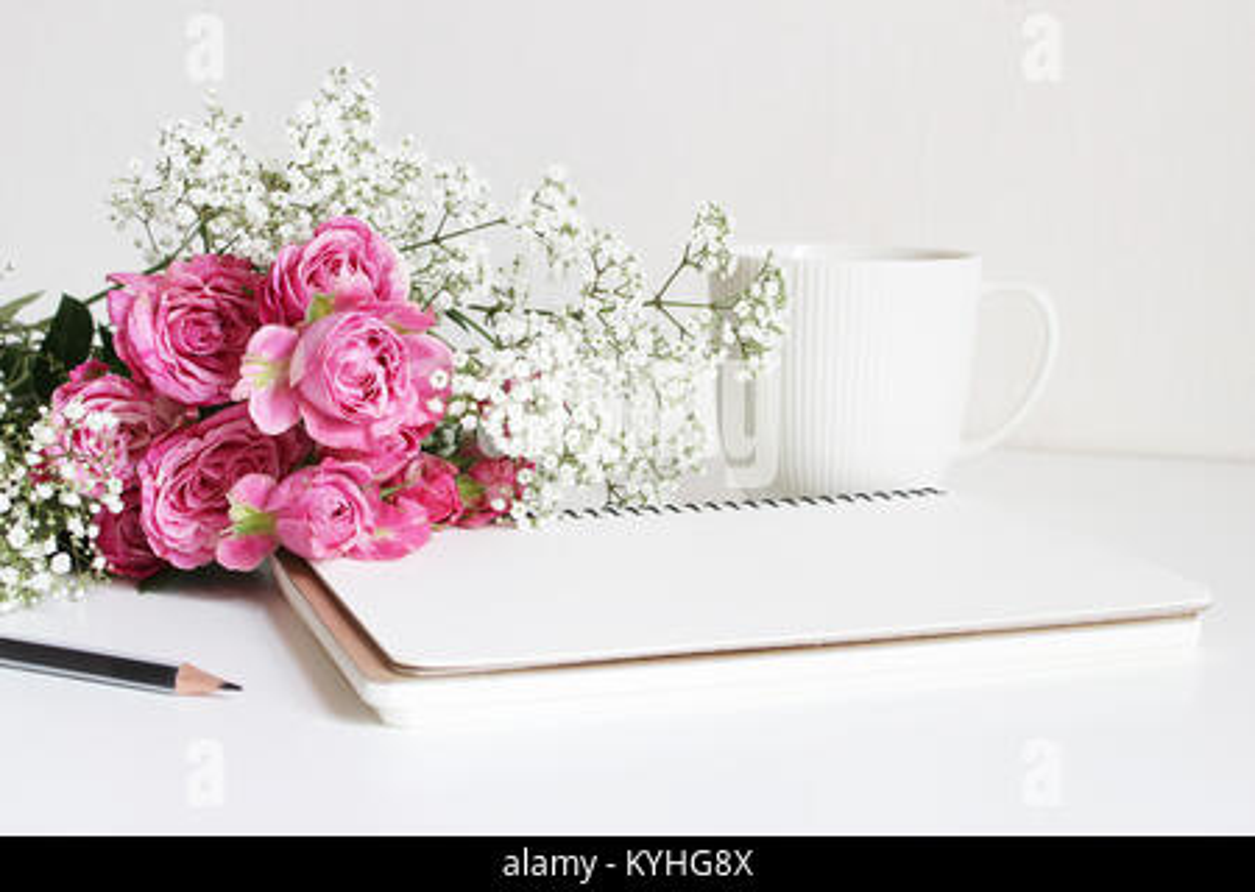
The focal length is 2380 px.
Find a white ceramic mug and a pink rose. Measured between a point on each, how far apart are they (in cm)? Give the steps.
White ceramic mug: at (865, 372), depth ≈ 73.3 cm
Pink rose: at (350, 377), depth ≈ 62.3 cm
Offset across the image ≈ 14.6 cm
Depth offset = 73.3 − 62.3 = 11.0 cm
Distance = √(offset across the image² + depth offset²) = √(14.6² + 11.0²) = 18.3 cm
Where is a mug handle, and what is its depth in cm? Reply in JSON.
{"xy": [1041, 369], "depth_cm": 79.1}
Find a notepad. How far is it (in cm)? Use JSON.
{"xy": [729, 592], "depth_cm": 60.1}
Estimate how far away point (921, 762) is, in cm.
54.3
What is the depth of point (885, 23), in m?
0.918
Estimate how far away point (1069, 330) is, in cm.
92.0
